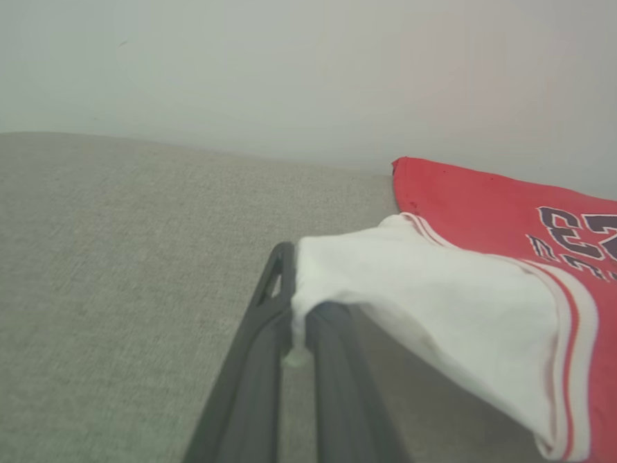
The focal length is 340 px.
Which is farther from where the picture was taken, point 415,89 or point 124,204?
point 415,89

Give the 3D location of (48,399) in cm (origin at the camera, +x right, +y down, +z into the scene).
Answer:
(-11.1, 7.2, 14.1)

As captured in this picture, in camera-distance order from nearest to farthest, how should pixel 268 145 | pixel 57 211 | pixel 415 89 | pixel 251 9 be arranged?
pixel 57 211 < pixel 251 9 < pixel 415 89 < pixel 268 145

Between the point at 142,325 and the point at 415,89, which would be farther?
the point at 415,89

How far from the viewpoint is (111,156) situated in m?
0.304

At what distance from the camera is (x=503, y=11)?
1.240 ft

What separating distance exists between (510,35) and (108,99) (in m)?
0.534

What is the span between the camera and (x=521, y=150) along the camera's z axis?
1.606ft

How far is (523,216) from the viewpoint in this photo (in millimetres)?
314

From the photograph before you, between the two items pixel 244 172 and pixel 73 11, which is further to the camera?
pixel 73 11

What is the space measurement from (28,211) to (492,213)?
373mm

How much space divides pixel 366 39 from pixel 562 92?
0.906 ft

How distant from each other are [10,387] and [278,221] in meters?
0.170

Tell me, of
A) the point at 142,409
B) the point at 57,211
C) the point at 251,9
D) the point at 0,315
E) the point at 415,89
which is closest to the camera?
the point at 142,409

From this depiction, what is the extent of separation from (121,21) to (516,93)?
51.3 centimetres

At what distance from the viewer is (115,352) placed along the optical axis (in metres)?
0.160

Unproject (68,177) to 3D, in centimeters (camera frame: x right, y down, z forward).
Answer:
(-19.0, -4.3, 26.5)

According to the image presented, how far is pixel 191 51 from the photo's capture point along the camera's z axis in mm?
423

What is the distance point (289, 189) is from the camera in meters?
0.295

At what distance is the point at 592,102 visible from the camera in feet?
1.442

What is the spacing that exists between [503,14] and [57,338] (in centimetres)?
51.6

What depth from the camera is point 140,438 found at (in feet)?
0.444

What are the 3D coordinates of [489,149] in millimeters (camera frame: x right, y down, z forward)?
(268, -122, 490)
